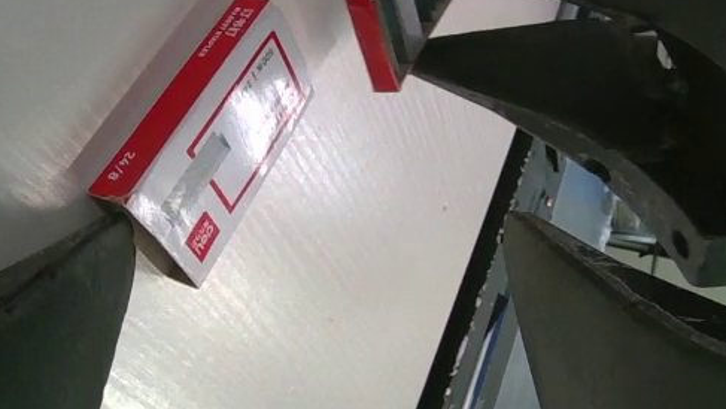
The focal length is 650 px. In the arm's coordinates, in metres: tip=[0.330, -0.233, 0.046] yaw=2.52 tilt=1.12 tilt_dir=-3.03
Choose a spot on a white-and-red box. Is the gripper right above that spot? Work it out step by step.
White-and-red box: at (185, 170)
Spot straight below the gripper: (217, 206)
Error right in the picture: about -0.011 m
Error up in the picture: about 0.012 m
Picture right, in the arm's axes = (cos(yaw), sin(yaw)) = (cos(2.52), sin(2.52)) = (-0.813, 0.582)
Picture up, in the arm's axes = (-sin(yaw), cos(yaw)) = (-0.582, -0.813)
Move = error right * picture right + error up * picture up = -0.011 * (-0.813, 0.582) + 0.012 * (-0.582, -0.813) = (0.002, -0.016) m
Goal = tip + move = (0.330, -0.233) + (0.002, -0.016) = (0.332, -0.249) m
Distance to move = sqrt(0.002^2 + (-0.016)^2) = 0.016 m
Lined up (within 0.02 m)? 0.016 < 0.02, so yes
